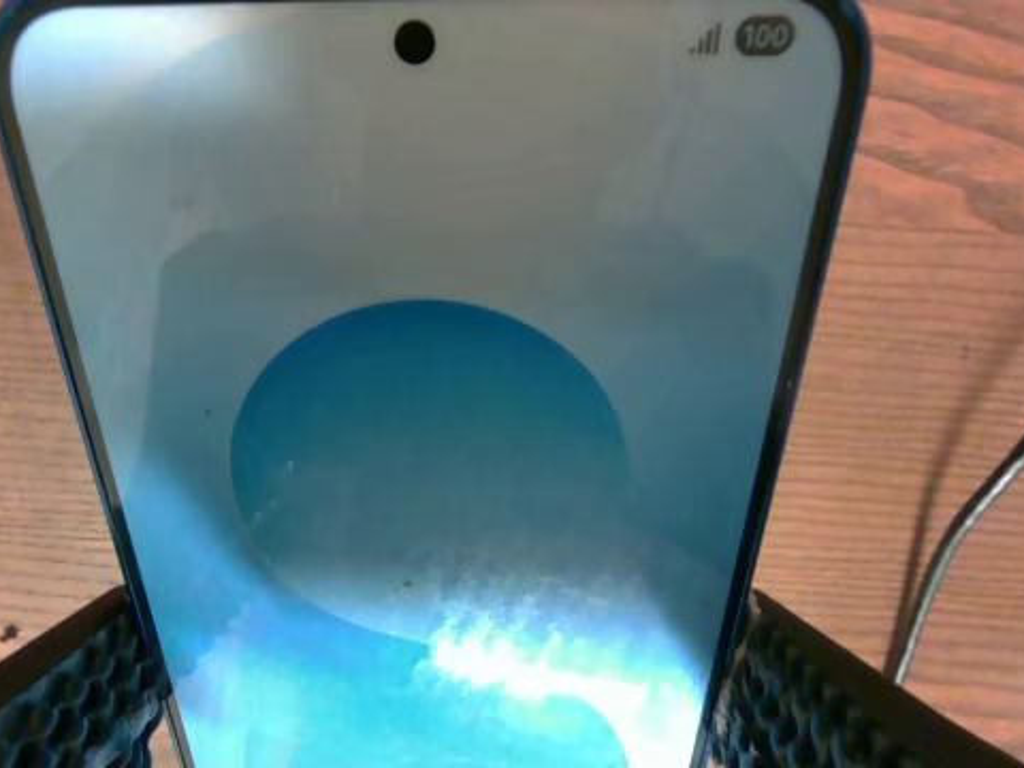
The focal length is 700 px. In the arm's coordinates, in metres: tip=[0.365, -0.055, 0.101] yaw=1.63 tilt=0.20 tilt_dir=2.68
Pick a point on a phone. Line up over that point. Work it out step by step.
Phone: at (429, 227)
Where the gripper would land: (435, 630)
Offset right in the picture ~ -0.003 m
Offset up in the picture ~ 0.055 m
Picture right, in the arm's axes = (cos(yaw), sin(yaw)) = (cos(1.63), sin(1.63)) = (-0.059, 0.998)
Picture up, in the arm's axes = (-sin(yaw), cos(yaw)) = (-0.998, -0.059)
Move = offset right * picture right + offset up * picture up = -0.003 * (-0.059, 0.998) + 0.055 * (-0.998, -0.059) = (-0.055, -0.006) m
Goal = tip + move = (0.365, -0.055) + (-0.055, -0.006) = (0.310, -0.061) m
Length of the move = sqrt((-0.055)**2 + (-0.006)**2) = 0.055 m
Lined up to begin with (within 0.02 m)? 0.055 >= 0.02, so no
